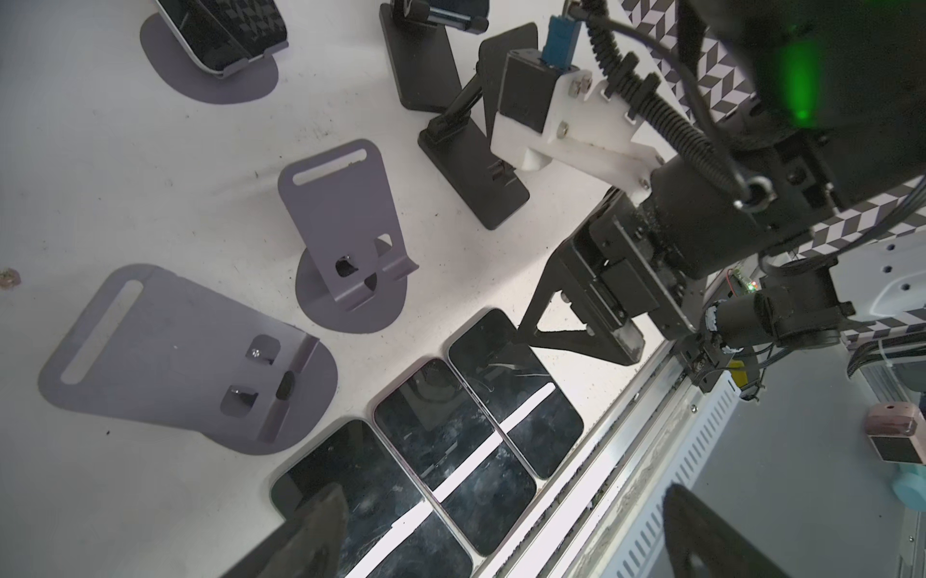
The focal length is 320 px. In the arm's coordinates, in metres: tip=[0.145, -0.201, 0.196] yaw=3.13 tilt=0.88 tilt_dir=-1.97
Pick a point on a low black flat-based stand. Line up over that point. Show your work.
Low black flat-based stand: at (455, 143)
Going straight down, the gripper lands at: (396, 452)
Gap right in the image ≈ 0.036 m
Gap up in the image ≈ 0.286 m
Image right, in the arm's axes = (cos(yaw), sin(yaw)) = (cos(3.13), sin(3.13)) = (-1.000, 0.012)
Image up, in the arm's axes = (-sin(yaw), cos(yaw)) = (-0.012, -1.000)
Move = gap right × image right + gap up × image up = 0.036 × (-1.000, 0.012) + 0.286 × (-0.012, -1.000) = (-0.039, -0.286) m
Target = tip + move = (0.145, -0.201) + (-0.039, -0.286) = (0.106, -0.487) m
Length of the move = √((-0.039)² + (-0.286)²) = 0.289 m
Lined up before moving (within 0.02 m)? 0.289 ≥ 0.02, so no
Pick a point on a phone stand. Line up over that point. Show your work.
Phone stand: at (355, 263)
Going straight down, the gripper lands at: (396, 452)
Gap right in the image ≈ -0.045 m
Gap up in the image ≈ 0.113 m
Image right, in the arm's axes = (cos(yaw), sin(yaw)) = (cos(3.13), sin(3.13)) = (-1.000, 0.012)
Image up, in the arm's axes = (-sin(yaw), cos(yaw)) = (-0.012, -1.000)
Move = gap right × image right + gap up × image up = -0.045 × (-1.000, 0.012) + 0.113 × (-0.012, -1.000) = (0.044, -0.114) m
Target = tip + move = (0.145, -0.201) + (0.044, -0.114) = (0.189, -0.315) m
Length of the move = √(0.044² + (-0.114)²) = 0.122 m
Lined up before moving (within 0.02 m)? 0.122 ≥ 0.02, so no
